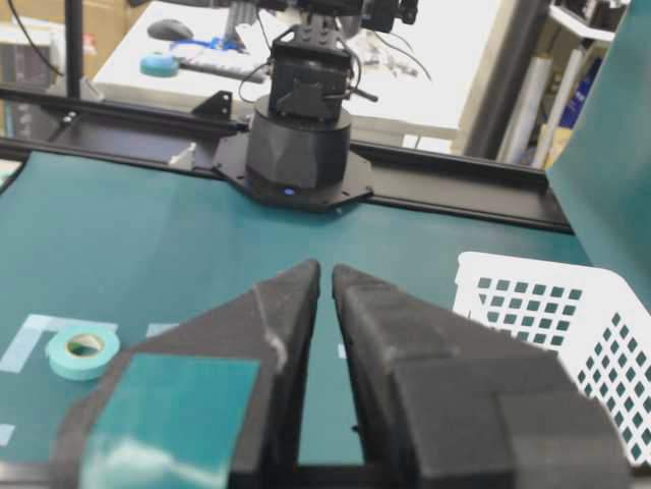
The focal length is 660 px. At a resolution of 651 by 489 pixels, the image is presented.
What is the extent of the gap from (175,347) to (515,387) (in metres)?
0.05

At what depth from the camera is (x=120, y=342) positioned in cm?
55.2

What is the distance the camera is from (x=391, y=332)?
10.3 centimetres

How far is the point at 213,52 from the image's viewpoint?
139.9 cm

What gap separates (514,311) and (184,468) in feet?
1.66

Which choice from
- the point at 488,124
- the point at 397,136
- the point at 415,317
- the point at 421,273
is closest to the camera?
the point at 415,317

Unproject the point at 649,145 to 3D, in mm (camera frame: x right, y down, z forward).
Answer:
(357, -118, 718)

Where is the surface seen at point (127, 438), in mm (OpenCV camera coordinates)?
(-23, 22, 78)

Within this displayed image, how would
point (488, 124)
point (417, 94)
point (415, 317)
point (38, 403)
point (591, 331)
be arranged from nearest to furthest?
point (415, 317) → point (38, 403) → point (591, 331) → point (417, 94) → point (488, 124)

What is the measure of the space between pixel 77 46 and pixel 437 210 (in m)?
0.53

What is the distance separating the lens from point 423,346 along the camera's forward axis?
0.311 feet

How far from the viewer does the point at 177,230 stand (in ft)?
2.33

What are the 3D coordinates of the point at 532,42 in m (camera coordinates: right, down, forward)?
(0.832, -0.835, 2.606)

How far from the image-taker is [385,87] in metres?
1.42

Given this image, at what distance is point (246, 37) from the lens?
149.3 cm

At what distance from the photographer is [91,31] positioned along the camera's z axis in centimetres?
237.7

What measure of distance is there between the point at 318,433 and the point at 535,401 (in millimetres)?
443

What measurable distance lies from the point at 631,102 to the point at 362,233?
1.157 ft

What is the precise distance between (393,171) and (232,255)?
0.34 meters

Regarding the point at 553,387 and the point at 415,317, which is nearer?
the point at 553,387

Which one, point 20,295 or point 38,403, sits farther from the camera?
point 20,295

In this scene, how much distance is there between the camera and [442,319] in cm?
10.7
